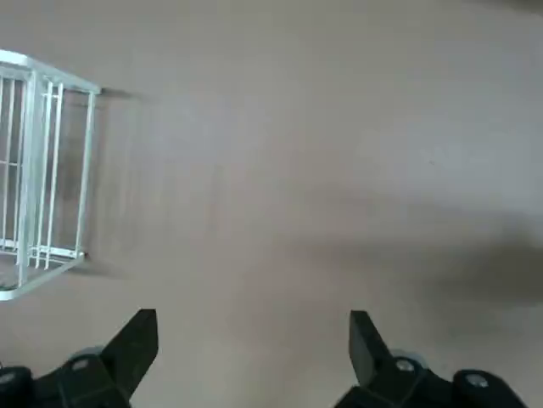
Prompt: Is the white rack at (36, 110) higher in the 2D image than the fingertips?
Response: Yes.

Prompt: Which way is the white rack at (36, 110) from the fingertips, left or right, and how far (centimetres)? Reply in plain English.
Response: Something like 30.4 cm to the left.

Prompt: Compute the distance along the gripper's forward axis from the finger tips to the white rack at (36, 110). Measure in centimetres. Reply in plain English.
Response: The white rack at (36, 110) is 28.3 cm ahead.

